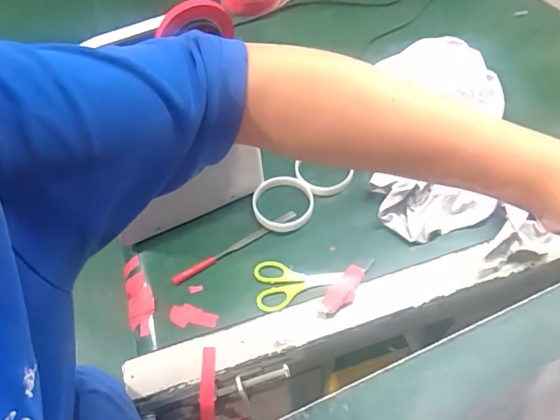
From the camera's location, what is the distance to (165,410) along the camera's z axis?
1.696ft

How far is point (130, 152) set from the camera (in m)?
0.24

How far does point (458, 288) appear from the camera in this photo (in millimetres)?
564

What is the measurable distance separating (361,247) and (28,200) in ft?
1.48

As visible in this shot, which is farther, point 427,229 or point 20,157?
point 427,229

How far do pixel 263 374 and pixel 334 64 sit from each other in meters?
0.40

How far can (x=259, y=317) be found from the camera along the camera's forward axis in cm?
55.6

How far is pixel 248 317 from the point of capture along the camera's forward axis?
559 mm

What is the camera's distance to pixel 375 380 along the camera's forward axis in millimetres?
525

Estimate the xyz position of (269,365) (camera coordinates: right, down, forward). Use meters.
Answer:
(-0.014, 0.178, 0.544)

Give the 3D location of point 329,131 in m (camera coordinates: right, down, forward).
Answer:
(0.028, -0.045, 0.260)

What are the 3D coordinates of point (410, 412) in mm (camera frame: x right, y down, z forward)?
(136, 211, 507)

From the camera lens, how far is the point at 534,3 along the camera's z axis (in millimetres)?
864

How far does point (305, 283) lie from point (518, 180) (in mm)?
381

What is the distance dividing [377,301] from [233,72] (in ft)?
1.25

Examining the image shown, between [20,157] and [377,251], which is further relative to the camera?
[377,251]

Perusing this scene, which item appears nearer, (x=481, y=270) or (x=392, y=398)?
(x=392, y=398)

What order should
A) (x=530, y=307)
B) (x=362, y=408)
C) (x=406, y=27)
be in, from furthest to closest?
(x=406, y=27) → (x=530, y=307) → (x=362, y=408)

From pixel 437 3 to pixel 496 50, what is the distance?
0.499ft

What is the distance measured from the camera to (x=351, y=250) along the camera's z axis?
1.975ft

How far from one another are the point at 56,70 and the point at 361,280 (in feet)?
1.47

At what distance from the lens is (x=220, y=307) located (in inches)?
22.40

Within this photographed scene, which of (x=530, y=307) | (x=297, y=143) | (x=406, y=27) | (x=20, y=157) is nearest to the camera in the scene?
(x=20, y=157)
